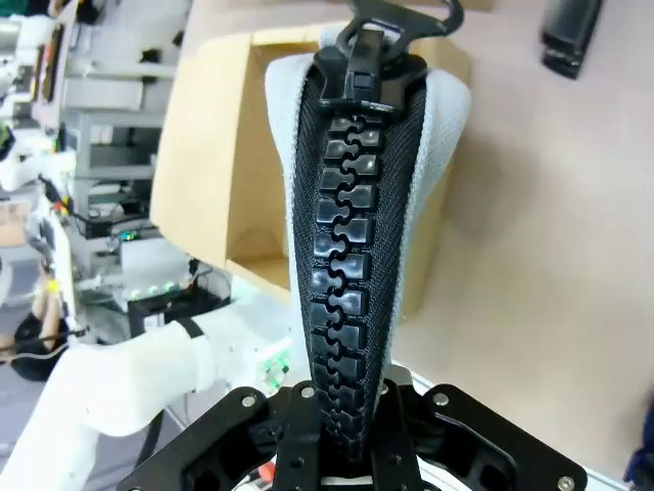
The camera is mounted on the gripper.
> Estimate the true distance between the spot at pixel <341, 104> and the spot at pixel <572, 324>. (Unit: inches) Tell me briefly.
About 10.7in apart.
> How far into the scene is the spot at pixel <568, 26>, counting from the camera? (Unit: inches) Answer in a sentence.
It's roughly 6.8in from the lens.
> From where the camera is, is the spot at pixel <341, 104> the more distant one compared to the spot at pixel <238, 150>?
no
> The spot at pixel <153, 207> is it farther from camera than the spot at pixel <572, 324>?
yes
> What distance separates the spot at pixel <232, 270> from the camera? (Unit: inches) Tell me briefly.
About 14.7in.
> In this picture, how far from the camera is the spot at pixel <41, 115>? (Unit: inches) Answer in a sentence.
I'd say 59.4in.
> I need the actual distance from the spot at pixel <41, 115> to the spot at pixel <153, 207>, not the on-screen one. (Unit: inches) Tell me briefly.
About 71.7in apart.
